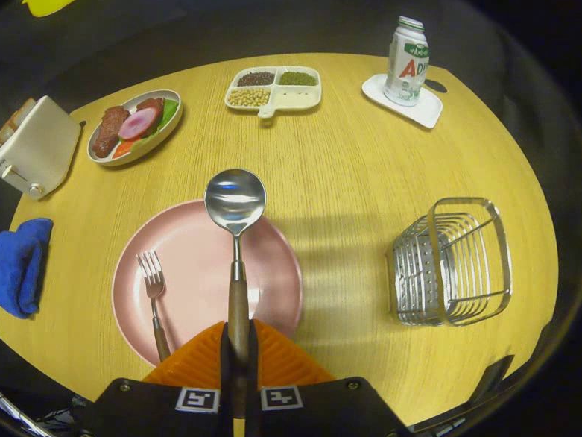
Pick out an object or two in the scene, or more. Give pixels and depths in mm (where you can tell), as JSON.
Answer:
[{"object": "bottle", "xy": [407, 60]}, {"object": "fork", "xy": [152, 293], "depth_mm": 216}, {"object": "round wooden table", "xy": [355, 166], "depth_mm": 298}, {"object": "pink plate", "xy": [197, 248], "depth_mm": 245}, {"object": "blue cloth", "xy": [19, 266]}, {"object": "wire cutlery holder", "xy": [451, 259]}]

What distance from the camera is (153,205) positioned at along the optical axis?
281 mm

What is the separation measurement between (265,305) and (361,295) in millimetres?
92

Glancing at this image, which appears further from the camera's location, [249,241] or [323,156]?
[323,156]

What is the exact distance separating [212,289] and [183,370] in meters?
0.15

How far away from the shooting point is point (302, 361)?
93 mm

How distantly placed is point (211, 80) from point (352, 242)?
46.6 centimetres

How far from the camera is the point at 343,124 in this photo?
33.9cm

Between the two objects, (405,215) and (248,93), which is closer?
(405,215)

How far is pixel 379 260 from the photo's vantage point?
0.775ft

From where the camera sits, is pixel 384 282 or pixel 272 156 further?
pixel 272 156

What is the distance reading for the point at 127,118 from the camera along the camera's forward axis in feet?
1.11

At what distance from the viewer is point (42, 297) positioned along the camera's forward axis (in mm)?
209

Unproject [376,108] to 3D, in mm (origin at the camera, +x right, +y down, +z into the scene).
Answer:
(155, -210, 360)

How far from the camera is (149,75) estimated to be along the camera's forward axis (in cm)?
46.0

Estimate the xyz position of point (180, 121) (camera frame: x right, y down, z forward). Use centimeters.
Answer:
(-18.3, -20.0, 36.6)

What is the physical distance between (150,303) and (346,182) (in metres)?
0.27

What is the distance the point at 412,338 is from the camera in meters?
0.19
